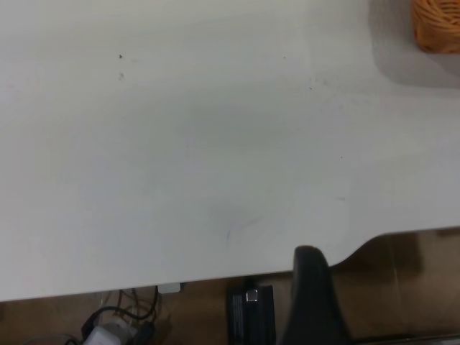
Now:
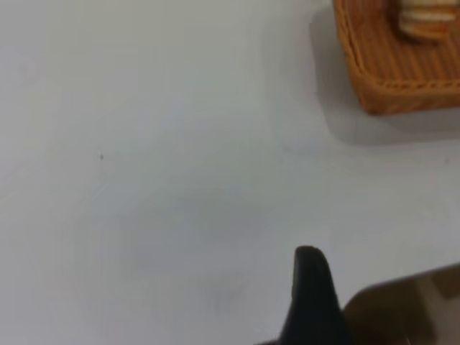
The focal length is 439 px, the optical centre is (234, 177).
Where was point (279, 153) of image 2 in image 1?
[316, 81]
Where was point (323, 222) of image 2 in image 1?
[351, 163]
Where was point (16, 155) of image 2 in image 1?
[35, 44]
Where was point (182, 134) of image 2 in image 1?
[213, 45]
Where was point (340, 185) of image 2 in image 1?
[375, 126]
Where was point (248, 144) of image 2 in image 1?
[283, 67]
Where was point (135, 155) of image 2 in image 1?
[160, 62]
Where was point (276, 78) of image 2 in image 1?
out of view
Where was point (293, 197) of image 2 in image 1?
[323, 132]
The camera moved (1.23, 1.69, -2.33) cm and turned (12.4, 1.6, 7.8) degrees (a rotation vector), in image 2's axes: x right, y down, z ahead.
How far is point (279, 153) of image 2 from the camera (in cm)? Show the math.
Match in image 1: (316, 81)
Lens distortion: small
Corrected for the turn = (316, 81) rotated by (-12.4, -1.6, -7.8) degrees = (294, 168)
Parallax in x = 294 − 279 = 15 px
Pixels from centre = 294 − 234 = 60 px
Depth = (focal length × move right − pixels from centre × move ahead) ÷ parallax = (439 × 1.23 − 60 × (-2.33)) ÷ 15 = (539.97 − (-139.8)) ÷ 15 = 679.77 ÷ 15 = 45.3 cm
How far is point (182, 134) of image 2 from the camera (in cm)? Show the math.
Match in image 1: (213, 45)
Lens distortion: small
Corrected for the turn = (213, 45) rotated by (-12.4, -1.6, -7.8) degrees = (191, 148)
Parallax in y = 148 − 134 = 14 px
Pixels from centre = 148 − 177 = -29 px
Depth = (focal length × move down − pixels from centre × move ahead) ÷ parallax = (439 × 1.69 − (-29) × (-2.33)) ÷ 14 = (741.91 − 67.57) ÷ 14 = 674.34 ÷ 14 = 48.2 cm
